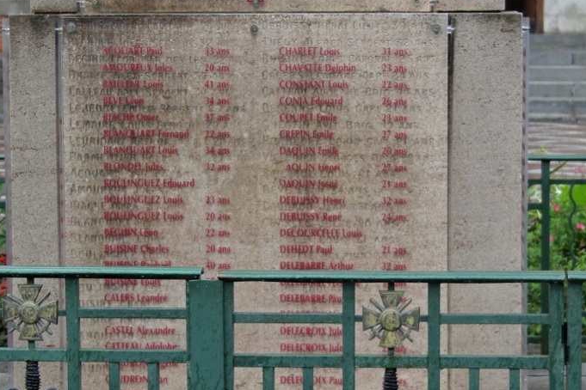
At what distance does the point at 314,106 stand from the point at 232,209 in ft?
1.96

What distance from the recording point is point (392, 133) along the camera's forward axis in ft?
17.9

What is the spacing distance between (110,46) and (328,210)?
1.24m

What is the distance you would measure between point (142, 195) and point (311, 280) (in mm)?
1861

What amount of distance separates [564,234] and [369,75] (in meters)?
3.85

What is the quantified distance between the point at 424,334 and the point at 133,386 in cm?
135

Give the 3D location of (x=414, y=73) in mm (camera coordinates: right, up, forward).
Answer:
(547, 549, 5454)

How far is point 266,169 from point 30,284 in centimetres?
185

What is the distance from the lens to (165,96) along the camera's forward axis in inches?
216

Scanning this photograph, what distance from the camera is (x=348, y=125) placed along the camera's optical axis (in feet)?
17.9

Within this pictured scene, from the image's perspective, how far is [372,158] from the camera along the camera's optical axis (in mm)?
5455

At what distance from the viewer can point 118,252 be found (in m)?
5.50

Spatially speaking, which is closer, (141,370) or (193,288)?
(193,288)

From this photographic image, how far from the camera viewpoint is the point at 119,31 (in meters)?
5.47

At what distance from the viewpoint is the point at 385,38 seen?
5.45 m

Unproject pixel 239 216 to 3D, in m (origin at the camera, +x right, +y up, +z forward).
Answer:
(-0.24, -0.10, 5.48)

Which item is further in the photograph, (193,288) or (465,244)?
(465,244)

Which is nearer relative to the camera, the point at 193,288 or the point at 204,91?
the point at 193,288

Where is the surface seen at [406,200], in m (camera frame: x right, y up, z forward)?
(0.51, -0.03, 5.44)

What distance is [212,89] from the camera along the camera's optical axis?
547cm

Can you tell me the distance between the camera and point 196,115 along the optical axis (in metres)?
5.48
